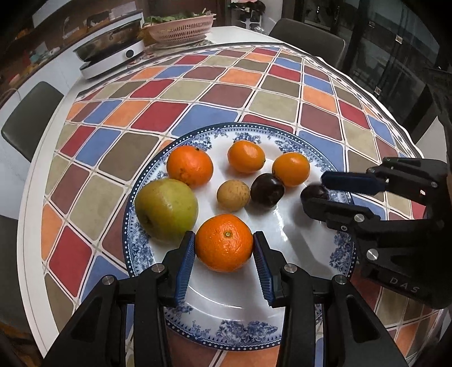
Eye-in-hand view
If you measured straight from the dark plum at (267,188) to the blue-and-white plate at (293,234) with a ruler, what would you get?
47 millimeters.
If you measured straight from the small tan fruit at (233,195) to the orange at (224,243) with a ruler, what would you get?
46 millimeters.
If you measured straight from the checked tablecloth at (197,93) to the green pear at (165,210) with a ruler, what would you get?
216 millimeters.
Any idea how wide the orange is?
37 millimeters.
